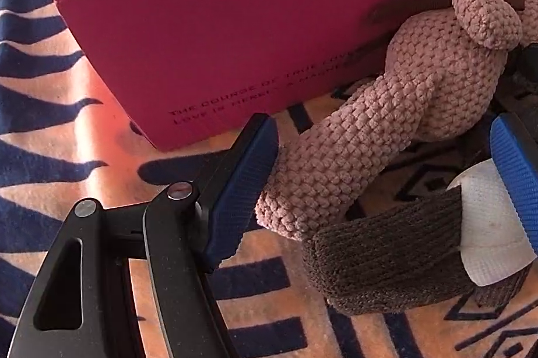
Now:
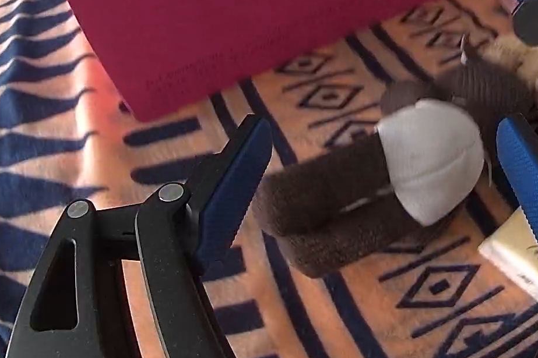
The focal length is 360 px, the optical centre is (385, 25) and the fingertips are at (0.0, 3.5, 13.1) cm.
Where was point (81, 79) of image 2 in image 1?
[82, 81]
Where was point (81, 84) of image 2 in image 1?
[82, 89]
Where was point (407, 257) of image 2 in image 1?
[485, 322]
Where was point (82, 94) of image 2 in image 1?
[83, 104]
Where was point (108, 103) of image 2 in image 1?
[117, 122]
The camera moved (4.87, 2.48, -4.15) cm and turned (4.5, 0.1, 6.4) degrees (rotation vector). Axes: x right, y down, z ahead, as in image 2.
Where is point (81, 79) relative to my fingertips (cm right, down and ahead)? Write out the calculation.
In image 1: (82, 81)
Lens distortion: too large to triangulate
Depth ≈ 18.7 cm
Right of the camera ≈ -21.7 cm
Down from the camera ≈ 3.9 cm
From the fingertips = (right, down, depth) - fingertips = (-21.7, 3.9, 18.7) - (0.0, 3.5, 13.1) = (-21.7, 0.4, 5.6) cm
If I closed now, would that point be between the fingertips? no
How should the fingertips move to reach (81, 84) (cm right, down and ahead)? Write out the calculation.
In image 1: (82, 89)
Lens distortion: too large to triangulate
Depth ≈ 18.3 cm
Right of the camera ≈ -21.3 cm
Down from the camera ≈ 4.2 cm
From the fingertips = (right, down, depth) - fingertips = (-21.3, 4.2, 18.3) - (0.0, 3.5, 13.1) = (-21.3, 0.7, 5.2) cm
If I closed now, would that point be between the fingertips? no
